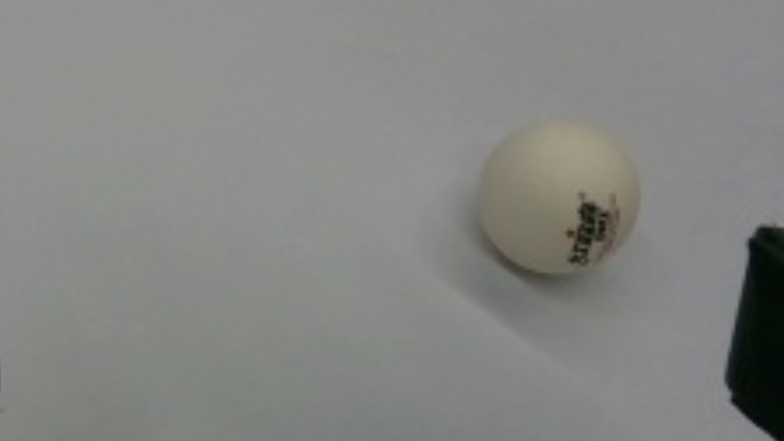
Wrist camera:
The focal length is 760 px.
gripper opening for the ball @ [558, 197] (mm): 38
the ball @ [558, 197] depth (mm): 180
